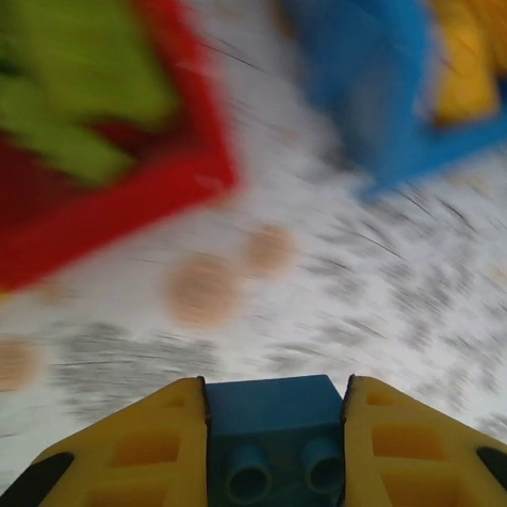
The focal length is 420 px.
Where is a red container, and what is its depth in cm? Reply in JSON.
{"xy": [1, 184], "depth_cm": 20.3}
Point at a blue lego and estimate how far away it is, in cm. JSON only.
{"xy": [276, 432], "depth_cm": 7.4}
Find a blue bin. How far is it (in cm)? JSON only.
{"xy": [368, 46], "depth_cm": 14.7}
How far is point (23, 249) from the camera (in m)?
0.174
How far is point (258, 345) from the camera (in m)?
0.228
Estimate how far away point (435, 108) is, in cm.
19.8
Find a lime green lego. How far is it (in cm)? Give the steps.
Pixel: (82, 44)
Edges: (39, 81), (142, 28)
Size in pixels = sqrt((142 - 39)^2 + (81 - 28)^2) = 116 px
True size ≈ 5.2 cm
Depth = focal length * true size / size in pixels = 420 * 5.2 / 116 = 18.8 cm
